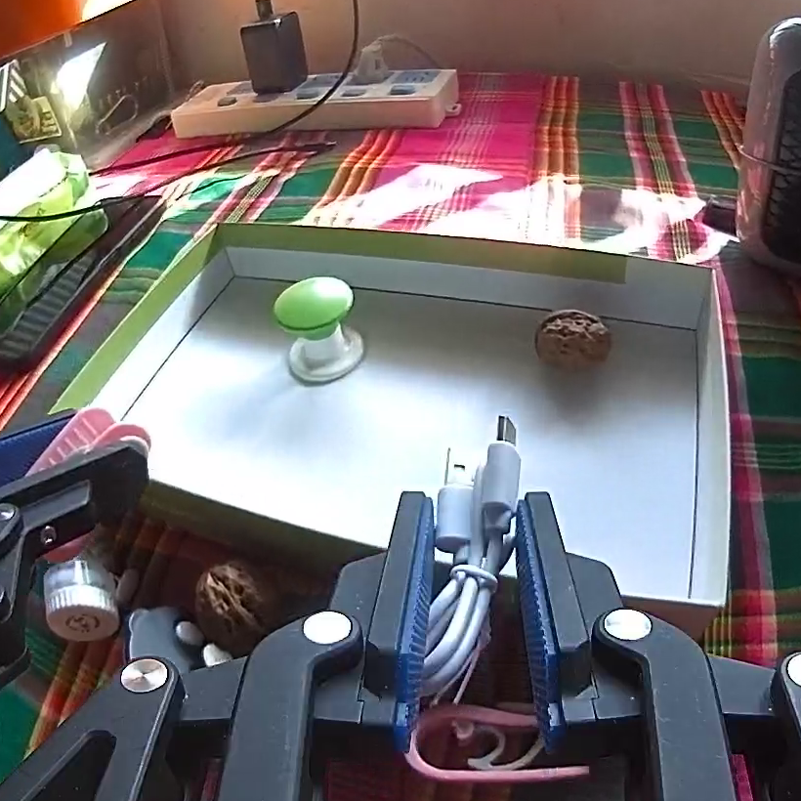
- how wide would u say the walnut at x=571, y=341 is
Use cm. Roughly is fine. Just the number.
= 3
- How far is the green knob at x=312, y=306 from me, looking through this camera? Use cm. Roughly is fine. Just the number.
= 23
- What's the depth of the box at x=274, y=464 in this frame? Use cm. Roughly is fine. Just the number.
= 22
